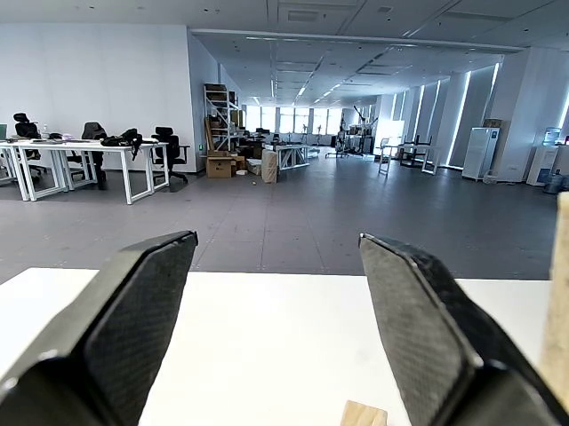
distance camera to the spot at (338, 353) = 31.5 cm.
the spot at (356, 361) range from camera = 30.5 cm.
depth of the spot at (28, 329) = 32.8 cm.
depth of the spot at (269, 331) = 34.4 cm.
